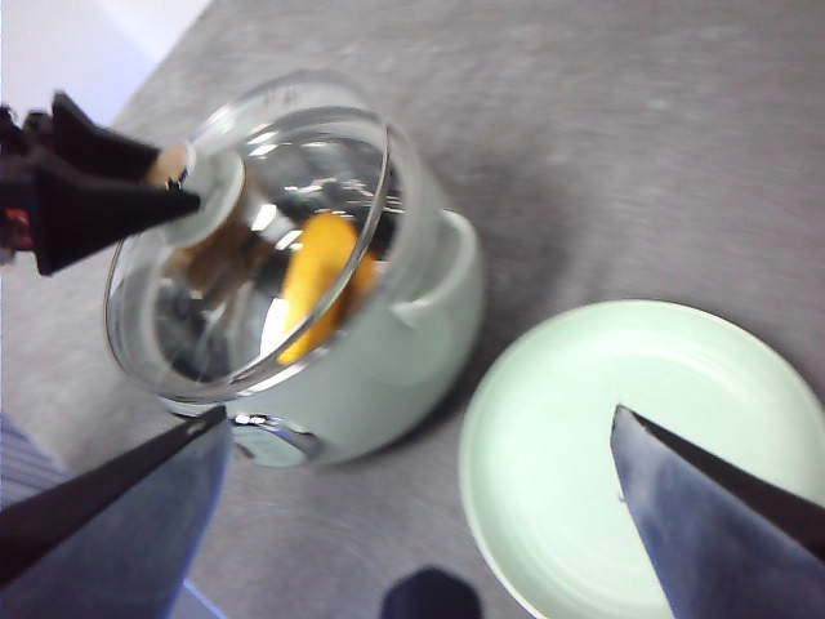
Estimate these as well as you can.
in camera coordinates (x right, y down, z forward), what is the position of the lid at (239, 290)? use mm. (-149, -14, 470)
